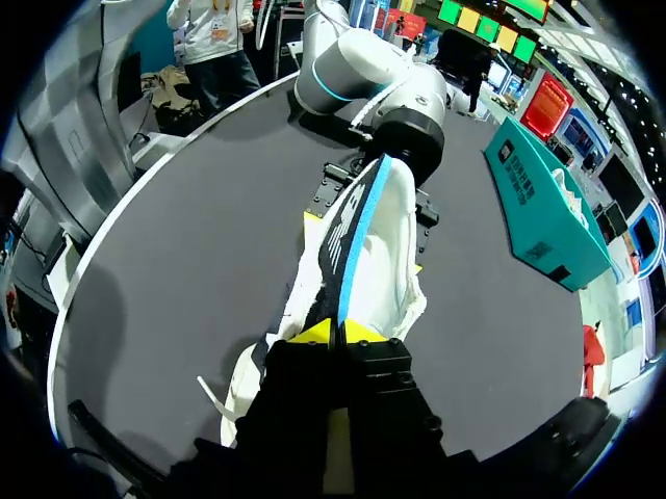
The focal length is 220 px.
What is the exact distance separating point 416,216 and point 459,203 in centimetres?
18.0

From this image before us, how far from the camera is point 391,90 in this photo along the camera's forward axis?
24.9 cm

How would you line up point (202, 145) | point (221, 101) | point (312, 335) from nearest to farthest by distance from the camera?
point (312, 335) → point (202, 145) → point (221, 101)

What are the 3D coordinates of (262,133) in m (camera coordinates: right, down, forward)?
(-0.131, -0.192, 0.349)

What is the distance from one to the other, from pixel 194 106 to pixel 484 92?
802.5cm

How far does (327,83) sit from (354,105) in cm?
23.5

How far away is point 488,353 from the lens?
201mm

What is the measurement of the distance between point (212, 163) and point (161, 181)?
0.304ft

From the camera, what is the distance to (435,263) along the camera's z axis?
26.0 centimetres

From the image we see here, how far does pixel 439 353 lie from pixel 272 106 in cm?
54.3

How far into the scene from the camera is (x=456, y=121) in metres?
0.594

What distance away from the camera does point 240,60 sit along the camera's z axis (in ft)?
2.858

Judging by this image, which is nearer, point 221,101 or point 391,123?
point 391,123

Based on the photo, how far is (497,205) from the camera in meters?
0.367

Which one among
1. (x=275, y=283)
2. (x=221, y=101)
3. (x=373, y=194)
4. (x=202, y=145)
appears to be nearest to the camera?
(x=373, y=194)

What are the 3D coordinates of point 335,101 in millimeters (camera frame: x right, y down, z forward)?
(0, -223, 305)

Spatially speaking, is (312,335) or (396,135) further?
(396,135)

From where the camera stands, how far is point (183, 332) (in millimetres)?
166

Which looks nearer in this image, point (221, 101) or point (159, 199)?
point (159, 199)

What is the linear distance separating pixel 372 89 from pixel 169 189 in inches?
13.20

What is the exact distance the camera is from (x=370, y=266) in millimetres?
161

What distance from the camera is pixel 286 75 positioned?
5.021 ft

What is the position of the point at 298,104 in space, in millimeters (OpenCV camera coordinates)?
(-86, -313, 435)
